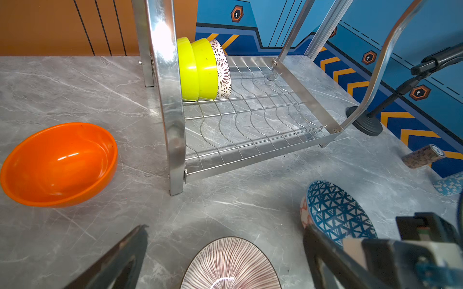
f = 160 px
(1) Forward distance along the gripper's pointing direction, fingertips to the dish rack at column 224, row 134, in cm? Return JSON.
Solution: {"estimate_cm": 26.8}
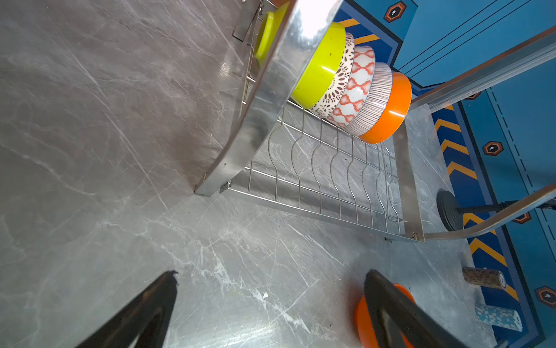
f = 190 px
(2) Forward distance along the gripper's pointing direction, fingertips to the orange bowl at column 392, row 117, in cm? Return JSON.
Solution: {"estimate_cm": 23.9}
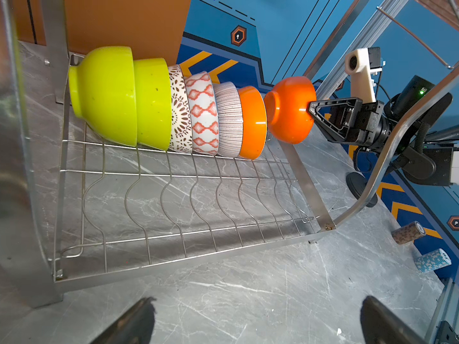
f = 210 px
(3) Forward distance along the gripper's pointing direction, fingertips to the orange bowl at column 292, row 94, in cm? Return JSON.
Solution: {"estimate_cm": 31.2}
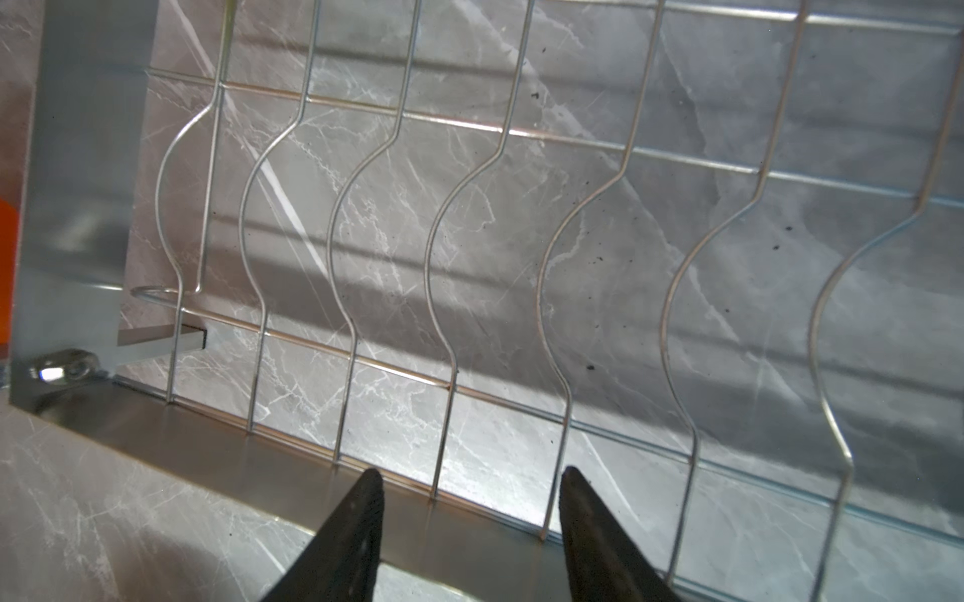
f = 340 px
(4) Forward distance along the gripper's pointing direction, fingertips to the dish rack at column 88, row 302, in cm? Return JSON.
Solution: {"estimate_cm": 5.3}
